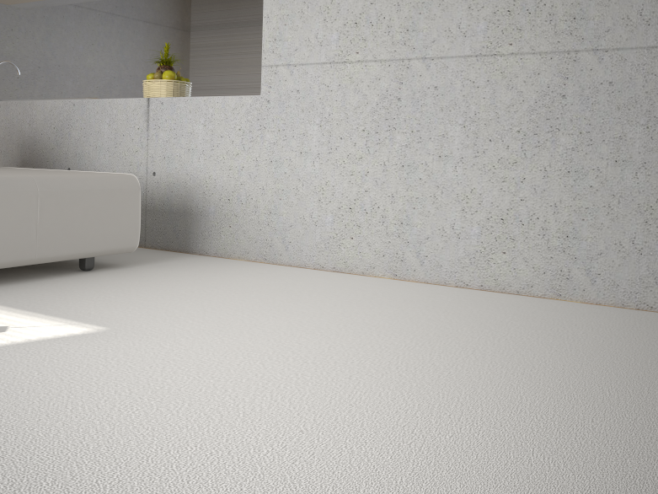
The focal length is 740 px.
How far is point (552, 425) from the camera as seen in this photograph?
192 cm

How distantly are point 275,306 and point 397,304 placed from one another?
0.55 meters

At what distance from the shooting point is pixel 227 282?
380 cm

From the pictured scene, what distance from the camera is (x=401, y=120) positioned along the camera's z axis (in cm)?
397

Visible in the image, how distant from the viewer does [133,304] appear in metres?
3.20

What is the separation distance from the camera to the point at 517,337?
9.27ft

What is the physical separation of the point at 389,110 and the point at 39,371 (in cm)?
239

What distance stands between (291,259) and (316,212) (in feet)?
1.08

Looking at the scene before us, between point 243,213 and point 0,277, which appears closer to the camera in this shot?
point 0,277

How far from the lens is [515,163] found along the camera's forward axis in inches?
144

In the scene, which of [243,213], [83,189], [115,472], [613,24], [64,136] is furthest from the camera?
[64,136]

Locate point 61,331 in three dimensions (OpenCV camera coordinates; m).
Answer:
(-0.96, 0.30, 2.70)

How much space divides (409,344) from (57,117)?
12.5ft

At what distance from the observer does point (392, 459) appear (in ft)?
5.49

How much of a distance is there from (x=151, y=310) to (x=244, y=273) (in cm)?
105

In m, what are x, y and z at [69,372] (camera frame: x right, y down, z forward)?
(-0.76, 0.36, 2.23)

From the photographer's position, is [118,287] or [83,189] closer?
[118,287]

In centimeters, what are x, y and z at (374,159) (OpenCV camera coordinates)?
(25, -48, 407)

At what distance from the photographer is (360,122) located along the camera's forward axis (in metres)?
4.10

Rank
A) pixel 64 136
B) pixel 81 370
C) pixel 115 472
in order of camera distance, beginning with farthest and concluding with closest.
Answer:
pixel 64 136 → pixel 81 370 → pixel 115 472

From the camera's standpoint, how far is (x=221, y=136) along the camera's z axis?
463cm

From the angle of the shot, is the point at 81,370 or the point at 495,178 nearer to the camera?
the point at 81,370

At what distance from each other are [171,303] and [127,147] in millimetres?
2150
